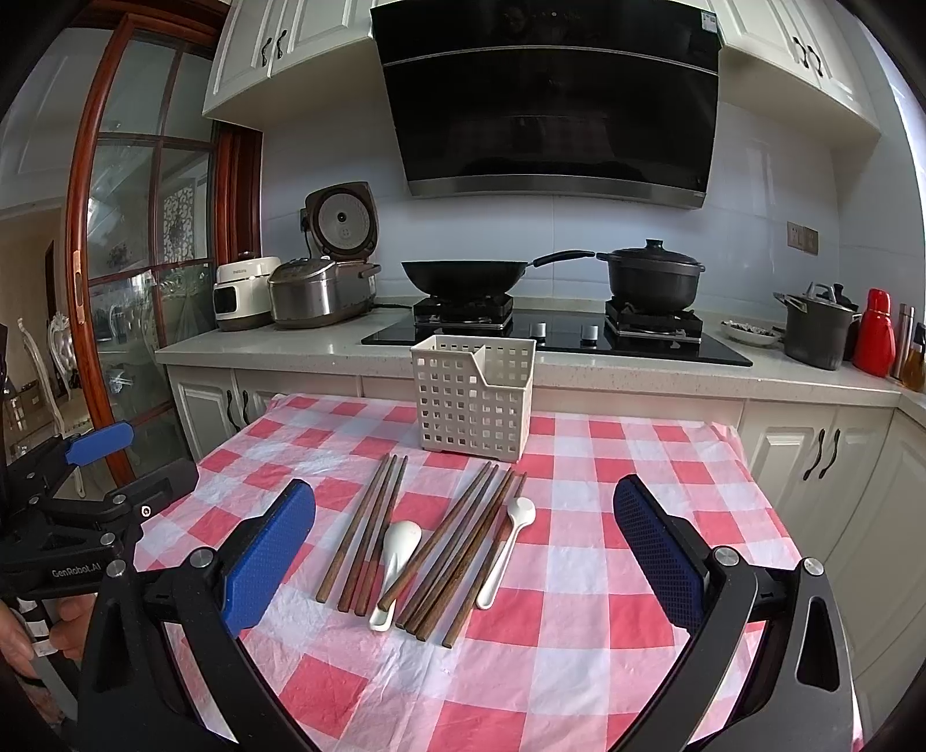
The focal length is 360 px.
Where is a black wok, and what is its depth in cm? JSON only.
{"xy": [448, 280], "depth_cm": 76.8}
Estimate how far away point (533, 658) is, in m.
0.20
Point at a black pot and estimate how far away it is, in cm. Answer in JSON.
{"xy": [654, 280], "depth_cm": 66.5}
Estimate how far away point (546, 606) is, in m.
0.25
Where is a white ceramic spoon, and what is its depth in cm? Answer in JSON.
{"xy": [522, 510], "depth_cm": 34.1}
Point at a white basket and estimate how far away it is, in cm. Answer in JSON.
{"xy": [474, 384], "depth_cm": 43.8}
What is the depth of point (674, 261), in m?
0.64
